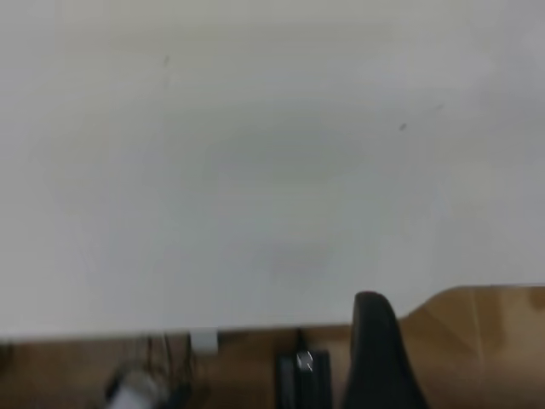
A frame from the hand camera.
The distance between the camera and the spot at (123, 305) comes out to 41.0 centimeters.
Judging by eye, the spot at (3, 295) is 41.3 centimeters from the camera.
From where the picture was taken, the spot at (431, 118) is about 44.1 centimeters away.
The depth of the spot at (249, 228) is 42.2 centimeters.
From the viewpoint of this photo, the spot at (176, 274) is 41.5 centimeters away.
